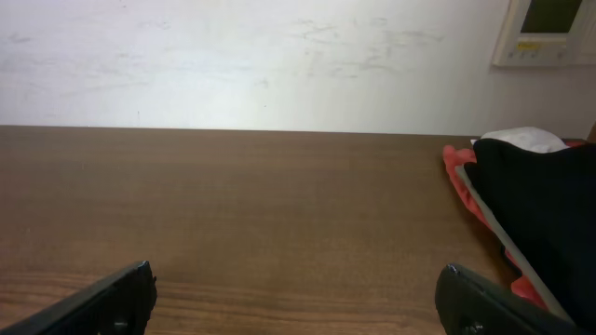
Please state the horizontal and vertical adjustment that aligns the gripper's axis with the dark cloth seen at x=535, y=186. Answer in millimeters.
298 right and 107 down

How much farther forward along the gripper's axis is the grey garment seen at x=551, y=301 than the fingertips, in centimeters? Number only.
11.8

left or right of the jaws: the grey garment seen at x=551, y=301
right

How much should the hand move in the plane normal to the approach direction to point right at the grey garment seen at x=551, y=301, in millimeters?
222 right and 144 down

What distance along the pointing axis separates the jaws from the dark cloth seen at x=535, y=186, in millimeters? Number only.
260

